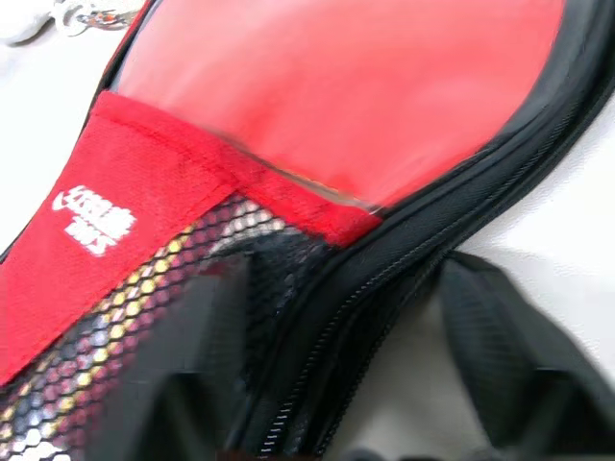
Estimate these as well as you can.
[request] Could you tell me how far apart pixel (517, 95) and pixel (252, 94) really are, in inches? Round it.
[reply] 3 inches.
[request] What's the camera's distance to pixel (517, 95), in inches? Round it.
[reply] 4 inches.
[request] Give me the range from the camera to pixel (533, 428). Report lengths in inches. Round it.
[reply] 3 inches.
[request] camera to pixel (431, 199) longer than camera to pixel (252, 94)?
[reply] No.
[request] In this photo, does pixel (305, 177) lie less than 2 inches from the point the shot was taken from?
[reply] No.
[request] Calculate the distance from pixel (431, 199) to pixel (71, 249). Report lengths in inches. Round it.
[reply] 4 inches.
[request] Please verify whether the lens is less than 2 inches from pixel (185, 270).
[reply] No.
